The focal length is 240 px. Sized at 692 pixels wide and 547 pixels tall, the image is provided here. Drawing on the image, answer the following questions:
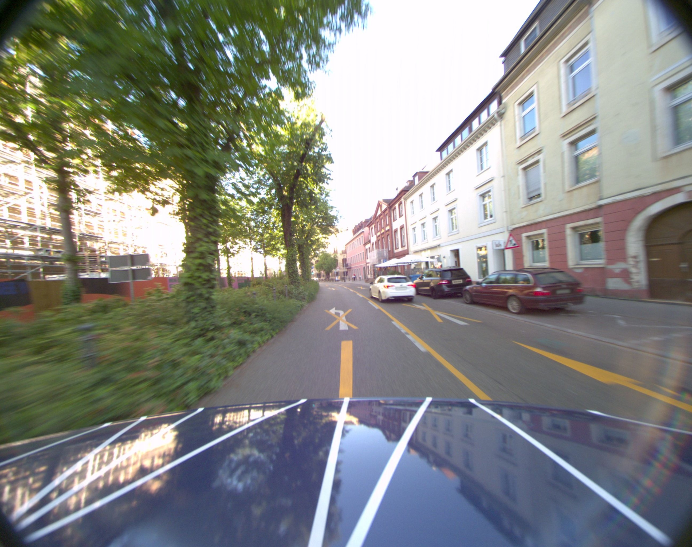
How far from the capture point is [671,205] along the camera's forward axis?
710 centimetres

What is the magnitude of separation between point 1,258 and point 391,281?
23298 mm

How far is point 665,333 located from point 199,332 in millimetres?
9757

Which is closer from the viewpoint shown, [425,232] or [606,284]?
[606,284]

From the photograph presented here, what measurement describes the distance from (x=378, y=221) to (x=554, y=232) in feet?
102

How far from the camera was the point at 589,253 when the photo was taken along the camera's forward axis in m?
10.0

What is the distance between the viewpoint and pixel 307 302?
13.6 metres

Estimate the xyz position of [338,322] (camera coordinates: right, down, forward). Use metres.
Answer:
(-0.30, 1.62, 8.57)

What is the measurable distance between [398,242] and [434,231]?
971cm

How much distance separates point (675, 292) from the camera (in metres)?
7.36

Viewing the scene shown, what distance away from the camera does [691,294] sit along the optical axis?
704 cm

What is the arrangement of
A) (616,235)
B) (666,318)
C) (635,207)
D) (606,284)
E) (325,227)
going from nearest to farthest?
(666,318) < (635,207) < (616,235) < (606,284) < (325,227)

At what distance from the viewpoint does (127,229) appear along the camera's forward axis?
82.4 feet

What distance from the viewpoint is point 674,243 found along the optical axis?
7276 mm

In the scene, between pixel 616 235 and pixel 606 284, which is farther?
pixel 606 284

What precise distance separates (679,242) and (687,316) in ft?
7.87

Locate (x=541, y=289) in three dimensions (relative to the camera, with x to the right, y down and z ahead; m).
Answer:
(5.69, 0.40, 7.13)

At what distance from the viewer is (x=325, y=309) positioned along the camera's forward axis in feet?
38.8

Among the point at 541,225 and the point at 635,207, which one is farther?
the point at 541,225

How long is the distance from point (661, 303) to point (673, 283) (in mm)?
712

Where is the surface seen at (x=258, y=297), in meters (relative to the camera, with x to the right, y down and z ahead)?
(-4.15, 0.99, 11.39)

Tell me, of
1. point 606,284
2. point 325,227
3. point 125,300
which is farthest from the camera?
point 325,227

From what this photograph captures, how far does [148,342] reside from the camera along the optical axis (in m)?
4.08
